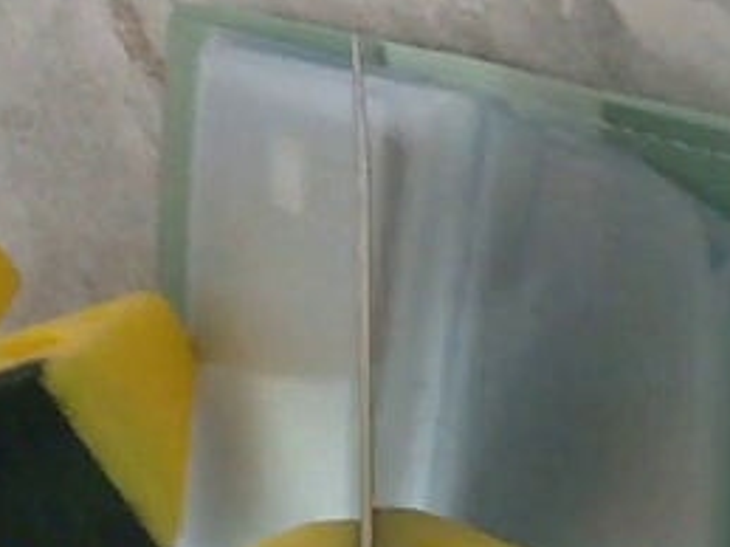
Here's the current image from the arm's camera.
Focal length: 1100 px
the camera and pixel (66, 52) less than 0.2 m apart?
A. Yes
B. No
B
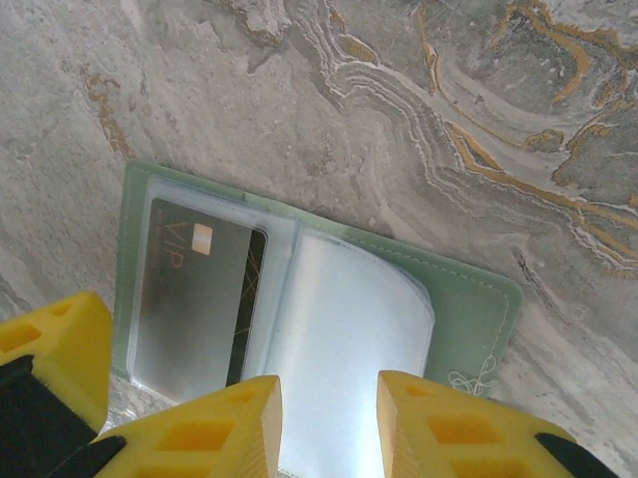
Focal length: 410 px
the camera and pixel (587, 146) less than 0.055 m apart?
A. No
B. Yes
A
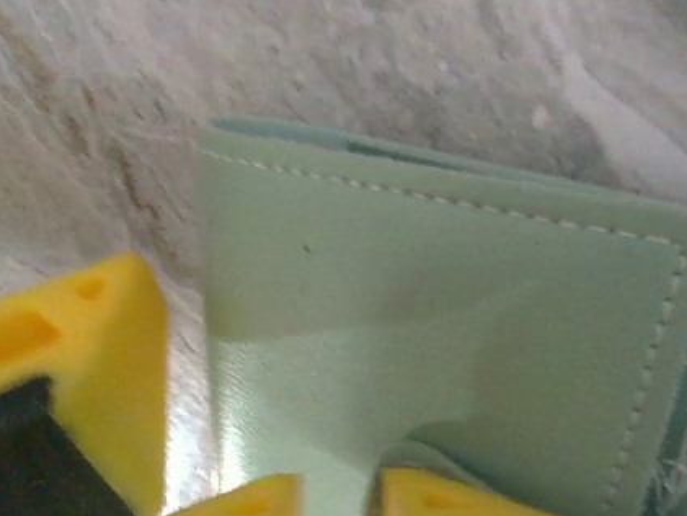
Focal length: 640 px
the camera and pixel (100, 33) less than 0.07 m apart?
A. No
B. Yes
A
